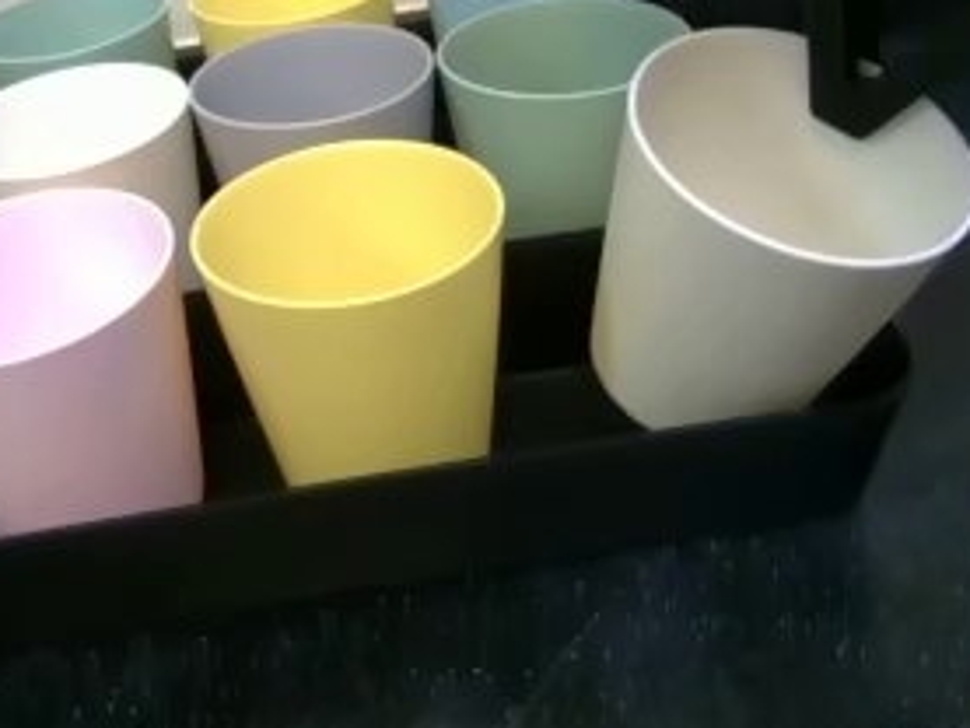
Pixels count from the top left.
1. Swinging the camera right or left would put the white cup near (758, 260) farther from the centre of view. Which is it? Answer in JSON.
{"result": "left"}
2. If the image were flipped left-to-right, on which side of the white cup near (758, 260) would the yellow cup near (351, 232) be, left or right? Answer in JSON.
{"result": "right"}
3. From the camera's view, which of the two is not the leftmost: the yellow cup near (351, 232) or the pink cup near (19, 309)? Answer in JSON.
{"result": "the yellow cup"}
